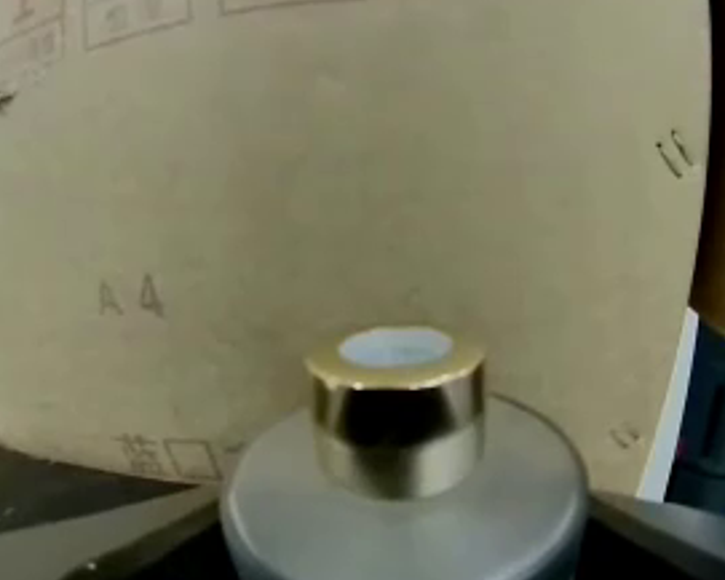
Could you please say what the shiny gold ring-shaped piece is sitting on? The rounded grey top of a bottle-like object
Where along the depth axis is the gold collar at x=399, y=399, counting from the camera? 58 mm
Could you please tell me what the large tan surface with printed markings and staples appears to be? A cardboard box
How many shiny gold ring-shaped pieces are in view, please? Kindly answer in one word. One
